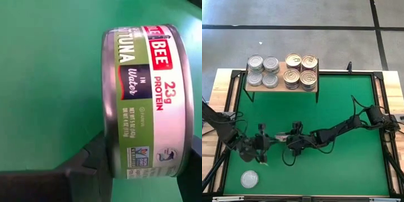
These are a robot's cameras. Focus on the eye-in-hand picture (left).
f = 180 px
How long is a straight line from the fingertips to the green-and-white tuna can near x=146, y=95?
Approximately 4.9 centimeters.
